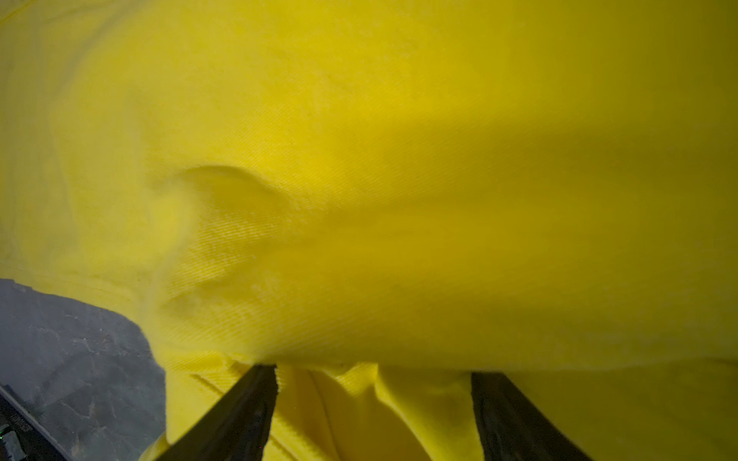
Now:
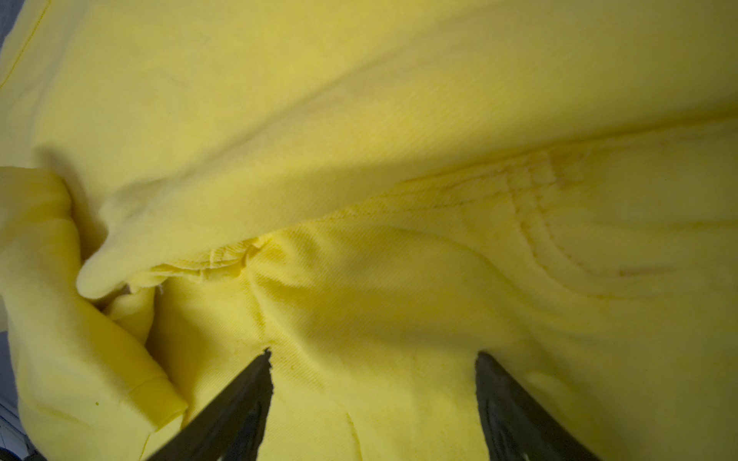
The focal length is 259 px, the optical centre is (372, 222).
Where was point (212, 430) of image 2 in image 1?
on the gripper
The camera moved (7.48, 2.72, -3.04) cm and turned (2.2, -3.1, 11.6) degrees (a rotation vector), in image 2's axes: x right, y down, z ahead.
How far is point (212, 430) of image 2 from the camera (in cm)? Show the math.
In image 1: it moves with the camera, so can't triangulate
Depth ≈ 6.1 cm
